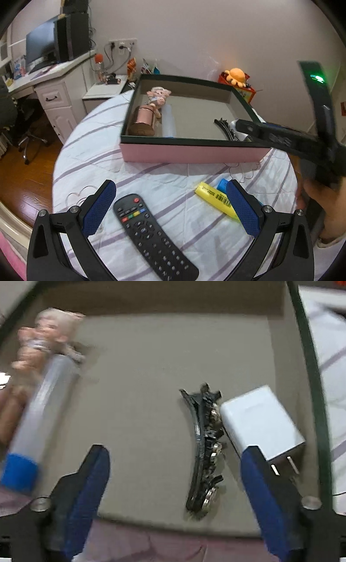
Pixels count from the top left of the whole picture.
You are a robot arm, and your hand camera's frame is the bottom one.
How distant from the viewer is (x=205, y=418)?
191 millimetres

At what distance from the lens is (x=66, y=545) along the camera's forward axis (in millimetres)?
67

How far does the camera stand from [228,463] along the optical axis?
0.182 meters

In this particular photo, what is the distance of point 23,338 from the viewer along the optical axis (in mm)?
225

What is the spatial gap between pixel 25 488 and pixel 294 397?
0.213 metres

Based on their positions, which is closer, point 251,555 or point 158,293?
point 251,555

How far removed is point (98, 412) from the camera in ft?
0.725

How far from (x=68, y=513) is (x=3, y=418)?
0.555ft

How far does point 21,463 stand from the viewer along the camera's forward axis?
187 mm

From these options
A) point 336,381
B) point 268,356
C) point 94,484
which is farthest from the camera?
point 268,356

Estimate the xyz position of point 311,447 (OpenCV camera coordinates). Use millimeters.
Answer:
(79, 17, 142)

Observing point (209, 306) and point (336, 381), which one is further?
point (209, 306)

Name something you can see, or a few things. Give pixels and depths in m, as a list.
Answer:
- white charger (261, 425): 0.169 m
- black hair clip (205, 447): 0.181 m

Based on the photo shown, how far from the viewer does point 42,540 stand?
2.59 inches

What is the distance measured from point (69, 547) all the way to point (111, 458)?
132 mm

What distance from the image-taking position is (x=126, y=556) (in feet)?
0.538

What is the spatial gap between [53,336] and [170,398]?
121mm

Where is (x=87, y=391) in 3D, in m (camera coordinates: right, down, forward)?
(-0.076, -0.026, 0.234)
